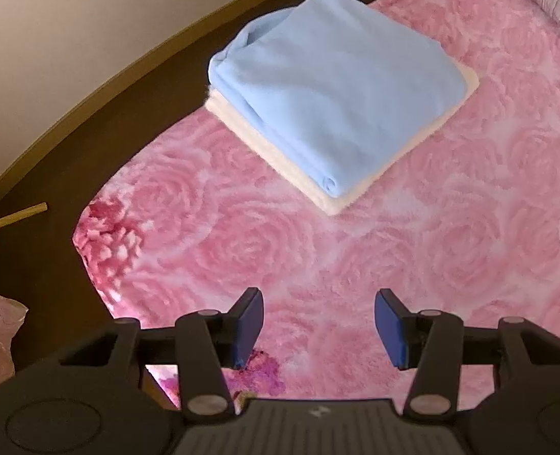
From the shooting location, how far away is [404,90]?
402mm

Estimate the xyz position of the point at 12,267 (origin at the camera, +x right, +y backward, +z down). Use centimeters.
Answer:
(-93.1, -107.9, 14.3)

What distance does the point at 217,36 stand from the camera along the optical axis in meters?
1.341

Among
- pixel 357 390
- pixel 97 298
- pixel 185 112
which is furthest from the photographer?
pixel 185 112

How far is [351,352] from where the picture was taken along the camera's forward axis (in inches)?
14.81

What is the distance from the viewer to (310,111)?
0.376 m

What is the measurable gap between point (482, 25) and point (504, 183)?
0.328 m

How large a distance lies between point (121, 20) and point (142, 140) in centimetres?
42.3

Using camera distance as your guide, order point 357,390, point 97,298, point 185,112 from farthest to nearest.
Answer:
point 185,112 → point 97,298 → point 357,390

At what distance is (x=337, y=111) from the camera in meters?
0.380

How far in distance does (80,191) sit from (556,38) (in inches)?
54.06

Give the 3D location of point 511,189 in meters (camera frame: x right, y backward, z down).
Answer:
(0.306, -0.440, -0.050)

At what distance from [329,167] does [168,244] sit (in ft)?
0.669

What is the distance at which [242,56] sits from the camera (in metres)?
0.397

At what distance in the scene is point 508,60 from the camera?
51.9 centimetres

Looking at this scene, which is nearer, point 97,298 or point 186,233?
point 186,233

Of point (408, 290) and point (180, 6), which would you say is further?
point (180, 6)

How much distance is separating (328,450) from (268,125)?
0.372 meters

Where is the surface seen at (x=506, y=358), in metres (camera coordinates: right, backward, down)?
(0.050, -0.071, 0.030)

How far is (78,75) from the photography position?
1110mm

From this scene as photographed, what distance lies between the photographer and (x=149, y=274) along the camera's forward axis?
419 millimetres

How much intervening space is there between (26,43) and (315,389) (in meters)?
1.194

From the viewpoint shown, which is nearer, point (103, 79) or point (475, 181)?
point (475, 181)
